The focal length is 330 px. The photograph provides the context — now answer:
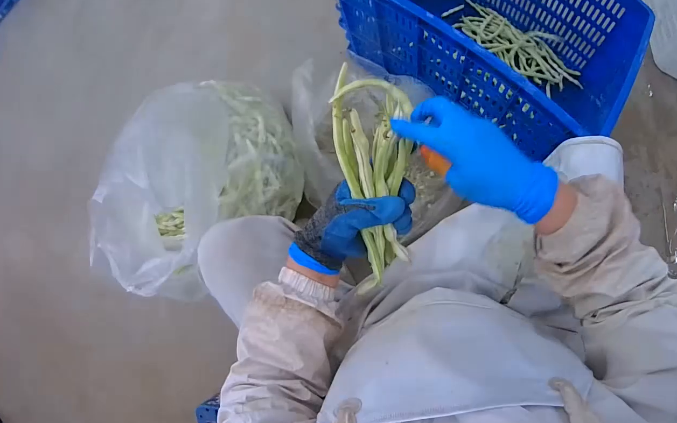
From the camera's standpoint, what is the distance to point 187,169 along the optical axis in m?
0.437

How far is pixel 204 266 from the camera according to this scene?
44.2cm

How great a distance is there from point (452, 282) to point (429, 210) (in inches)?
13.48

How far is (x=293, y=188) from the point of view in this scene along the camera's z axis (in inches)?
28.77

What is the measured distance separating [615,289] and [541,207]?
112 mm

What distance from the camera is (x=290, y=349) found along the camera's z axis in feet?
1.069

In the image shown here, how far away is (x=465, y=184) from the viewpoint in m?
0.291

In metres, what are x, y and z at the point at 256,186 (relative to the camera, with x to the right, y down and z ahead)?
(-0.168, -0.049, 0.669)

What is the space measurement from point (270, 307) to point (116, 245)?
1.351 feet

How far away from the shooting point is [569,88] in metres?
0.817

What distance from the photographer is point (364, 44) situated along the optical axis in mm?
806

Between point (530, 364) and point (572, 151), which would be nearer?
point (530, 364)

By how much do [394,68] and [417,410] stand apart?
0.802 meters

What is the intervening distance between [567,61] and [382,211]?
37.28 inches

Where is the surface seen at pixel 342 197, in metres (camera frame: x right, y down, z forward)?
(0.004, -0.015, 0.358)

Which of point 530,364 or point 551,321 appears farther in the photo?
point 551,321

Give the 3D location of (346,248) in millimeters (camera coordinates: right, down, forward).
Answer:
(9, 41, 365)

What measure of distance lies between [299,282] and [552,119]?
462 mm

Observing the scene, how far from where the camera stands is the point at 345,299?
18.50 inches

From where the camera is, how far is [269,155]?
671 millimetres
